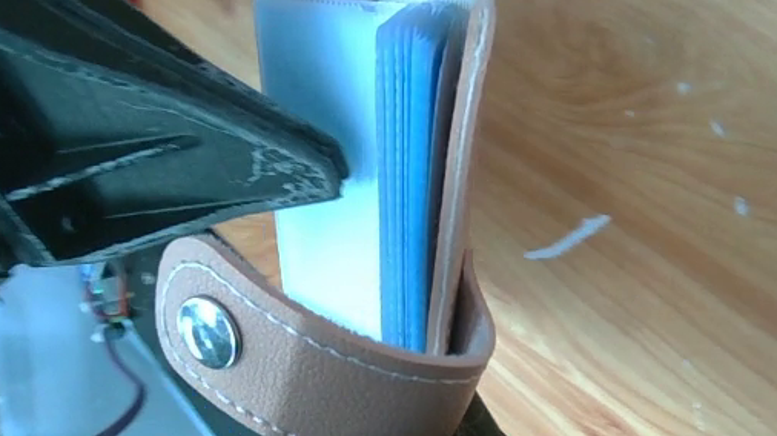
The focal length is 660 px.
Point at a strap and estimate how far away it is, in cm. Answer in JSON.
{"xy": [352, 401], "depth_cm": 8.7}
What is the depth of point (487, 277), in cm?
23.3
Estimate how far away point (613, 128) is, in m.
0.189
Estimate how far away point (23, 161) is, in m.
0.161
